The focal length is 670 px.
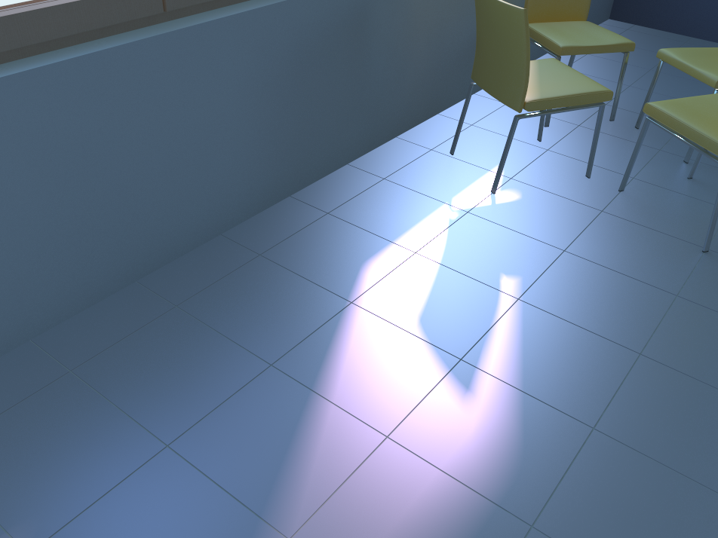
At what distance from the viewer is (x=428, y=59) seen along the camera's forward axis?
9.76 feet

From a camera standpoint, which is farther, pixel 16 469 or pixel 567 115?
pixel 567 115

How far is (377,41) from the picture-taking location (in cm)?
261

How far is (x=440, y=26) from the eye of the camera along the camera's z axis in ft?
9.65

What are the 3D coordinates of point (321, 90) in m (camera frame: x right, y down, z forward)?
(-0.14, -0.66, 2.45)

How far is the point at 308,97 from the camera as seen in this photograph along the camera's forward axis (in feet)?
7.91

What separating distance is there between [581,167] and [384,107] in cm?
88

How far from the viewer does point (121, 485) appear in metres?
1.49

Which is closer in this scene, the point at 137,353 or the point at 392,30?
the point at 137,353

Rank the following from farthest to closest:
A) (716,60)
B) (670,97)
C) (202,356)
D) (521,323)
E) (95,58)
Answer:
(670,97), (716,60), (521,323), (202,356), (95,58)

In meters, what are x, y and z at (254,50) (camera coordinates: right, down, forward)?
(-0.33, -0.69, 2.11)

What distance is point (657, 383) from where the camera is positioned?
1813 mm

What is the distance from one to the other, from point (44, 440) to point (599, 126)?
2201 mm

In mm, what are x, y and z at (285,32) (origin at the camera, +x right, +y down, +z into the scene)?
(-239, -773, 2187)

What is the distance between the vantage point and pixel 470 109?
330cm

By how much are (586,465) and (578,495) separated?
0.09 meters

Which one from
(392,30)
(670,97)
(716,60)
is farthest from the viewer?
(670,97)

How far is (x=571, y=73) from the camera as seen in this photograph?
8.77 feet

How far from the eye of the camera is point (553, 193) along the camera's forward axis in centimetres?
265

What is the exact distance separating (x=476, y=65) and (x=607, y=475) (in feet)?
5.55

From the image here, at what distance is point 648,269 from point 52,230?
1.86m

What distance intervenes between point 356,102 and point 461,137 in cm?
61

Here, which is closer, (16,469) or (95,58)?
(16,469)
